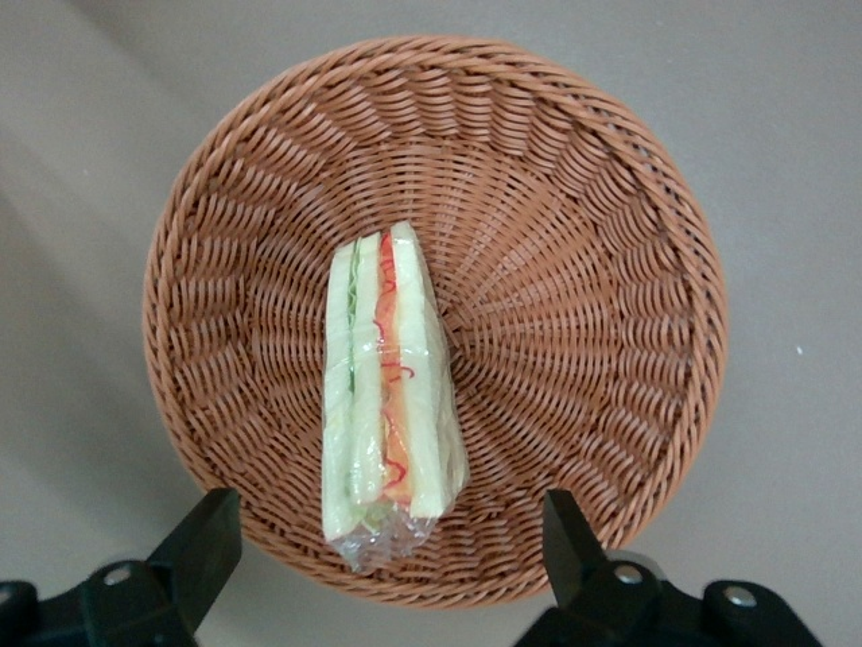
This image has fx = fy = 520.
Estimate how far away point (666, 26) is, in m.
0.268
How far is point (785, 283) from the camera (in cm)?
28.8
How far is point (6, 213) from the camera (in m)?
0.326
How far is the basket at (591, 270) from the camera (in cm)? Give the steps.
True size ≈ 29.1 cm
Edges: (181, 458), (683, 183)
Size in pixels = √((683 - 181)² + (458 - 183)²) = 572 px
Depth = focal length × true size / size in pixels = 520 × 29.1 / 572 = 26.5 cm
